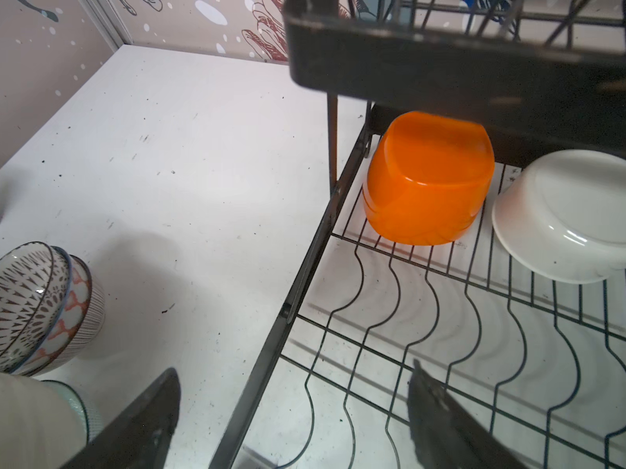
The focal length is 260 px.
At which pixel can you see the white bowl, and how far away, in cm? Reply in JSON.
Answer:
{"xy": [579, 215], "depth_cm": 22.4}

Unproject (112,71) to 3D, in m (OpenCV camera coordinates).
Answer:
(-0.417, -0.316, 0.512)

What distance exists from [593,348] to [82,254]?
21.94 inches

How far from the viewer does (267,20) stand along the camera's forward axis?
0.46 metres

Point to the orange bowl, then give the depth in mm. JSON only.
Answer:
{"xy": [428, 178], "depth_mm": 222}

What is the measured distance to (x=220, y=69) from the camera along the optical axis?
48.1cm

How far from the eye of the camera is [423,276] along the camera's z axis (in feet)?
0.93

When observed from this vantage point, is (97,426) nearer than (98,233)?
Yes

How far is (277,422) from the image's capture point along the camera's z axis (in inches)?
9.47

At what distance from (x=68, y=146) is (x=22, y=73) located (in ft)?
0.62

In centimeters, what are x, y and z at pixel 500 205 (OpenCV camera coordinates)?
(18.4, -2.7, 27.4)

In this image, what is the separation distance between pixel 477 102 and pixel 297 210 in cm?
27.9

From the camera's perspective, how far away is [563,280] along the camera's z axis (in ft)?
0.81

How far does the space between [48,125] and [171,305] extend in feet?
1.50

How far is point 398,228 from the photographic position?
0.871 ft

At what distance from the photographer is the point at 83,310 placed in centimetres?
23.5

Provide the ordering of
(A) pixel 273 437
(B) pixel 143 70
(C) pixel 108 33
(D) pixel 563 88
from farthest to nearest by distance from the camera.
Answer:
(C) pixel 108 33
(B) pixel 143 70
(A) pixel 273 437
(D) pixel 563 88

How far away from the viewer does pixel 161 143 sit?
41.0 cm

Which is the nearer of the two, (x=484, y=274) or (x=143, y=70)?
(x=484, y=274)
